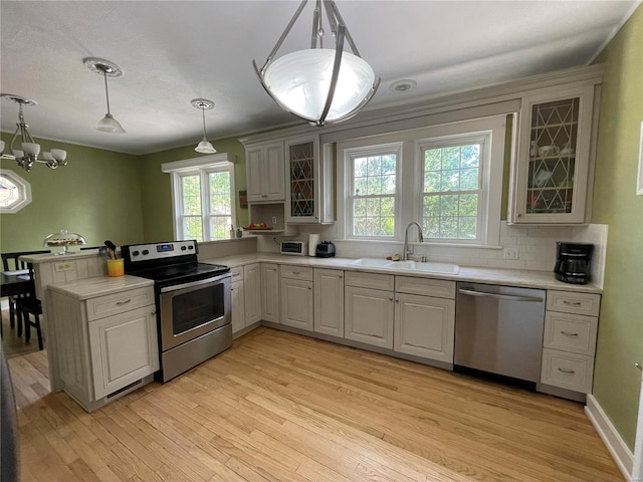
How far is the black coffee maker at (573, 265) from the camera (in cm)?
208.0
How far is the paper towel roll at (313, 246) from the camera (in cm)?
354.9
